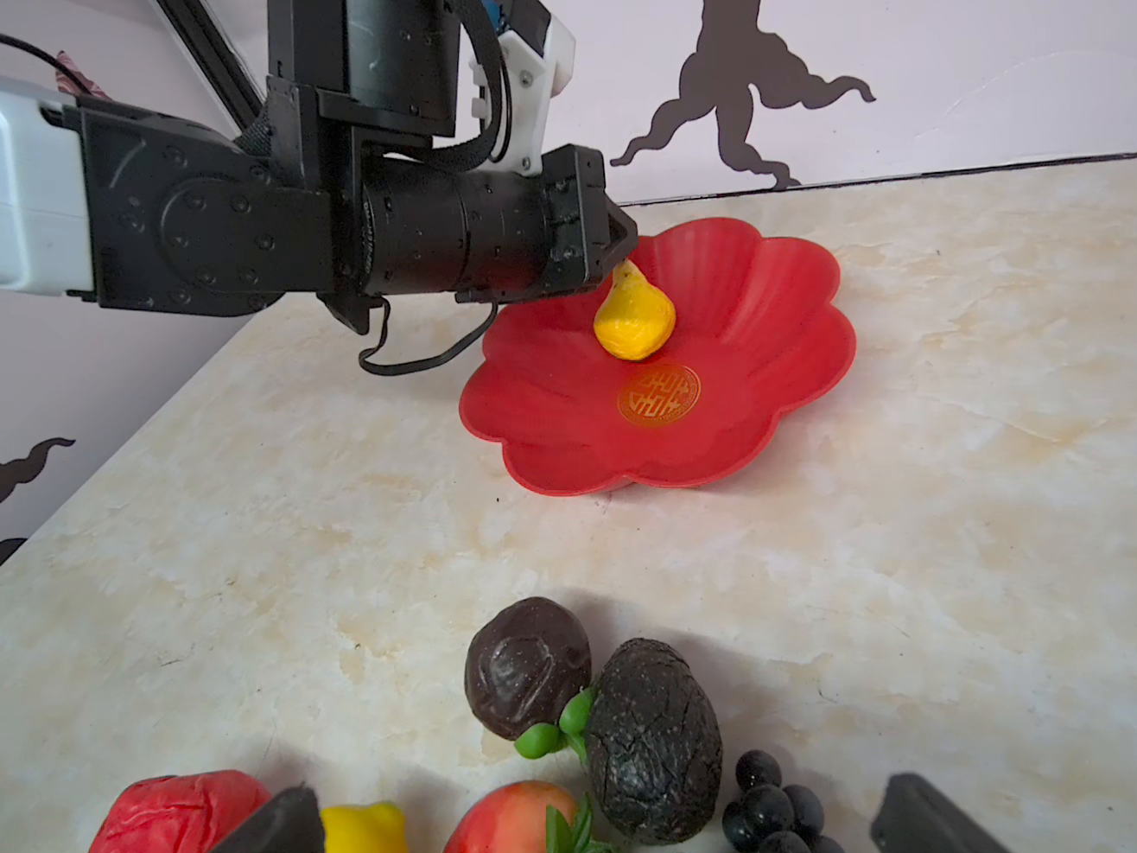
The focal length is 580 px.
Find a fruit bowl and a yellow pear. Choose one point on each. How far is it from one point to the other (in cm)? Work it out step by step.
Fruit bowl: at (780, 346), depth ≈ 38.7 cm
Yellow pear: at (633, 317), depth ≈ 40.6 cm
Offset in the image plane ≈ 9.9 cm
Depth offset = 40.6 − 38.7 = 1.9 cm
Distance = √(offset in the image plane² + depth offset²) = √(9.9² + 1.9²) = 10.1 cm
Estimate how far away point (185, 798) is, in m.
0.256
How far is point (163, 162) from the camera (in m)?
0.198
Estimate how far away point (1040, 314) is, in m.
0.364
